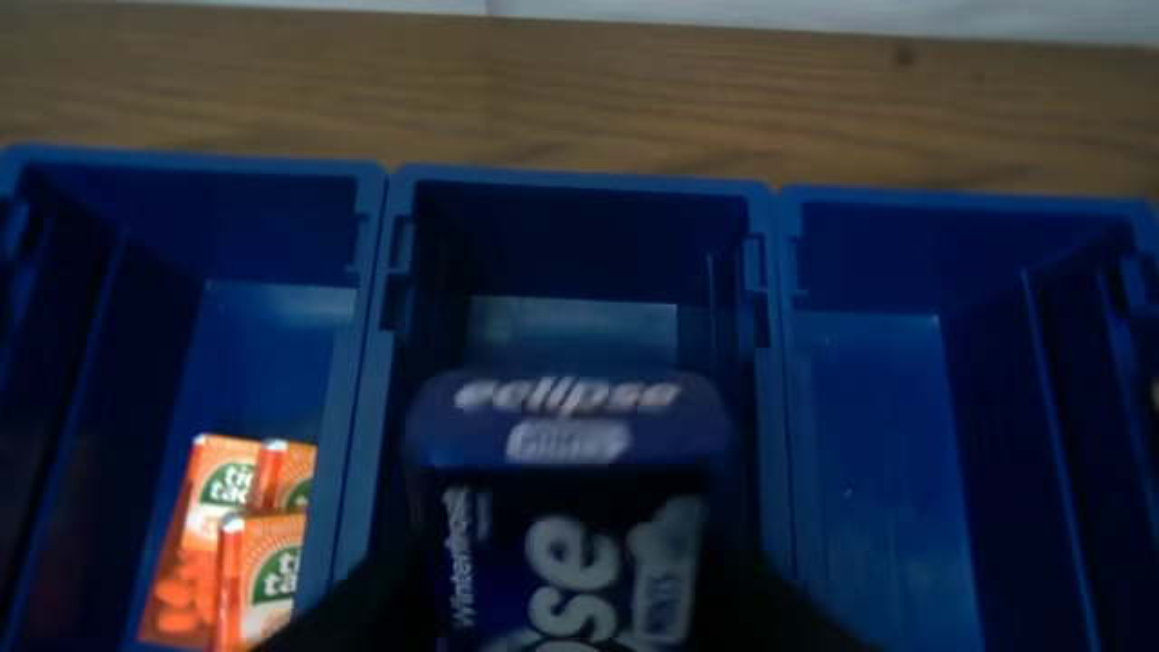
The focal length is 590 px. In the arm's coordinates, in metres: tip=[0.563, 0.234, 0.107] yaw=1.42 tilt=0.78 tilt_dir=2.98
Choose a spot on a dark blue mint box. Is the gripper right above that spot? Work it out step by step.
Dark blue mint box: at (562, 489)
Going straight down, the gripper lands at: (578, 513)
Offset right in the image ≈ -0.002 m
Offset up in the image ≈ 0.003 m
Image right, in the arm's axes = (cos(yaw), sin(yaw)) = (cos(1.42), sin(1.42)) = (0.150, 0.989)
Image up, in the arm's axes = (-sin(yaw), cos(yaw)) = (-0.989, 0.150)
Move = offset right × image right + offset up × image up = -0.002 × (0.150, 0.989) + 0.003 × (-0.989, 0.150) = (-0.003, -0.002) m
New position = tip + move = (0.563, 0.234) + (-0.003, -0.002) = (0.560, 0.232) m
Distance to move = √((-0.003)² + (-0.002)²) = 0.004 m
Lined up (within 0.02 m)? 0.004 < 0.02, so yes
